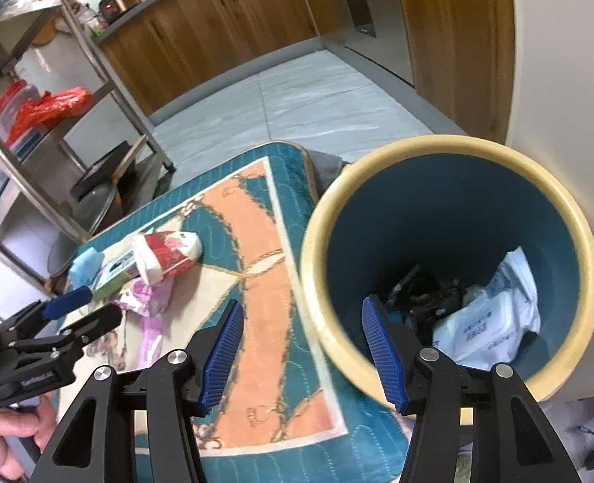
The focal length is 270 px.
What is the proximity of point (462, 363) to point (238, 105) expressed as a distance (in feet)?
4.263

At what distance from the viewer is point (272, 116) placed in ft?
3.121

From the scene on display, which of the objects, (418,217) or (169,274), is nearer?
(169,274)

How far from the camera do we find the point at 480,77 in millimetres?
311

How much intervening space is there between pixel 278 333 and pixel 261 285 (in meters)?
0.052

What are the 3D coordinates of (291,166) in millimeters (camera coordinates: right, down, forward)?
(-8, -99, 348)

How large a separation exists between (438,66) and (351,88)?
0.541m

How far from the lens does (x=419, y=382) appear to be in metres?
0.066

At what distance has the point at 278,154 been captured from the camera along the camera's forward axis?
1.177ft

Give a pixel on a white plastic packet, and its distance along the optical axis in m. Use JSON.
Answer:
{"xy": [492, 324], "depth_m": 0.227}

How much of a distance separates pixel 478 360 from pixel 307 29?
67.04 inches

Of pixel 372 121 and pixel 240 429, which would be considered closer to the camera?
pixel 240 429

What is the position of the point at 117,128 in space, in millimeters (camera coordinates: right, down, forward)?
(-976, -602, 1116)

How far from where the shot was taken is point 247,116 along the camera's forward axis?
1.031 meters

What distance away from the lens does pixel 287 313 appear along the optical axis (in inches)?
8.57

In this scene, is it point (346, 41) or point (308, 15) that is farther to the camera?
point (308, 15)

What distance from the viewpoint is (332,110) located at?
839 mm

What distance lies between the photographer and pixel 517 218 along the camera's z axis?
216 mm
